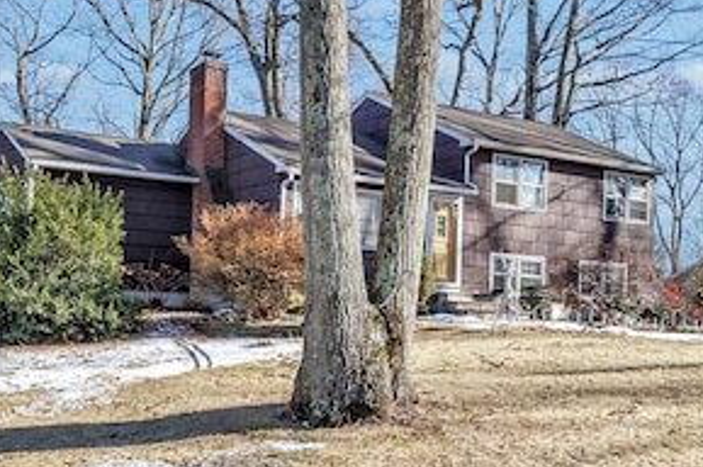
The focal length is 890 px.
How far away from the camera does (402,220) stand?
21.7ft

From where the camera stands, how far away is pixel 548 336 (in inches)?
423

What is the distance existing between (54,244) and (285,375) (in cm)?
407

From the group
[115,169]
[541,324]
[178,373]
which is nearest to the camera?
[178,373]

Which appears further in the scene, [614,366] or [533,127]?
[533,127]

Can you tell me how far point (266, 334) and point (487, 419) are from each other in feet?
17.8

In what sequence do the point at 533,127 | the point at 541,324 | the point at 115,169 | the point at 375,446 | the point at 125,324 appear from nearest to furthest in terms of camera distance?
the point at 375,446 → the point at 125,324 → the point at 541,324 → the point at 115,169 → the point at 533,127

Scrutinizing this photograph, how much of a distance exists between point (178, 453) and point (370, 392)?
1273mm

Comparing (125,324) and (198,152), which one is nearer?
(125,324)

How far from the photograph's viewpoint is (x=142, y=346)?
404 inches

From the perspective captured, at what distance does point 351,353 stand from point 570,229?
1451 cm

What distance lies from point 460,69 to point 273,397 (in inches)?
767

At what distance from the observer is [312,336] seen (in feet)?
19.3

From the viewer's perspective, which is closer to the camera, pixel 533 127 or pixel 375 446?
pixel 375 446

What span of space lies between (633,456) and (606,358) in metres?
3.69

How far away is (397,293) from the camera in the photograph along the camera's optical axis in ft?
20.9

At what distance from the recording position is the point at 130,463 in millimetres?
5232

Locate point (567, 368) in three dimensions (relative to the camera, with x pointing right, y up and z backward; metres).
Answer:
(1.99, -1.23, -8.20)

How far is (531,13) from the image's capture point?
22.9 meters

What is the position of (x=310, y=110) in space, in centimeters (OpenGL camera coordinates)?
(-27, 82, -588)

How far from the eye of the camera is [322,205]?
582 cm

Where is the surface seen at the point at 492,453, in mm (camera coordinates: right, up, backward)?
(822, -1275, -5226)

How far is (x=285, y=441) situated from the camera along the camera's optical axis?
5.52 m
